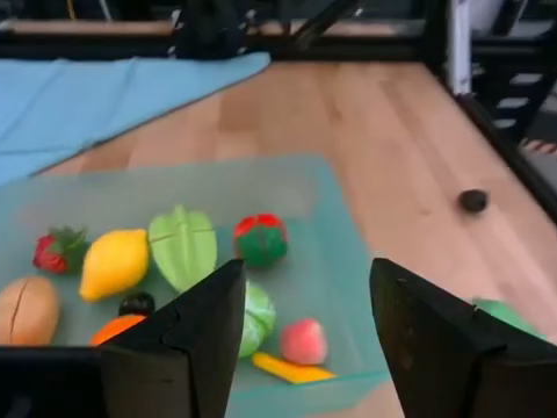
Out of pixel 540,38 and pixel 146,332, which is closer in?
Comparing pixel 540,38 with pixel 146,332, the nearer to the camera is pixel 146,332.
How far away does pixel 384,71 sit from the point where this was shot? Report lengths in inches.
The picture puts pixel 384,71 at a depth of 23.6 in.
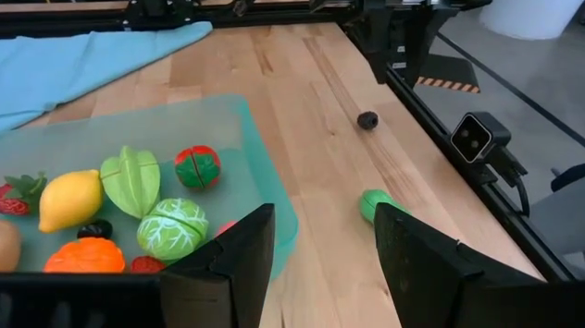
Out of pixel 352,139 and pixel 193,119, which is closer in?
Comparing pixel 352,139 with pixel 193,119, the nearer to the camera is pixel 193,119.
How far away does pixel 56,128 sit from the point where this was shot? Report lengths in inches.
The picture puts pixel 56,128 at a depth of 10.8 in.
